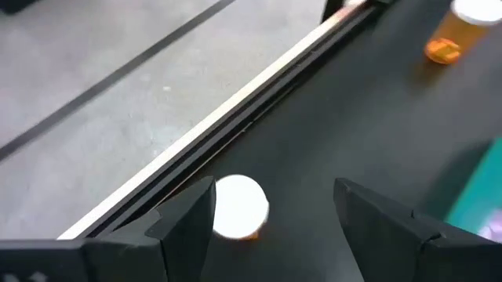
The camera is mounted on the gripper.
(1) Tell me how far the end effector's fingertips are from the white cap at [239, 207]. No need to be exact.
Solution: Distance from the claw tips to the white cap at [239, 207] is estimated at 8 cm.
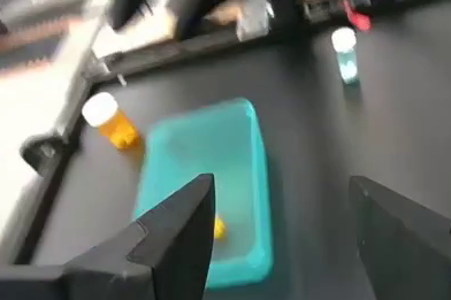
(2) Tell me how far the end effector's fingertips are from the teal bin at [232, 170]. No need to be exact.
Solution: Distance from the claw tips to the teal bin at [232, 170] is estimated at 34 cm.
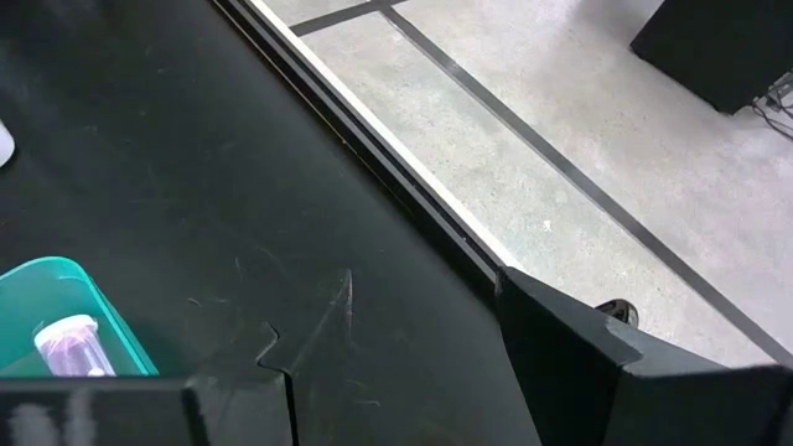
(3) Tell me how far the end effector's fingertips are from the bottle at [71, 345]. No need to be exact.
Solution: Distance from the claw tips to the bottle at [71, 345] is estimated at 22 cm.
